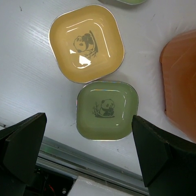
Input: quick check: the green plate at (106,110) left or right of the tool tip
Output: right
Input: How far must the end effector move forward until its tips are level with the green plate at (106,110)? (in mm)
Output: 153 millimeters
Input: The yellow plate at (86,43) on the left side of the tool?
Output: yes
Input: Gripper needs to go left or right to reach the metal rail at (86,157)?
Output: left
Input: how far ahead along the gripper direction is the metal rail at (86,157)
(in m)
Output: 0.072 meters
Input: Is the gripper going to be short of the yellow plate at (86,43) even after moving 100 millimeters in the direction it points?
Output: yes
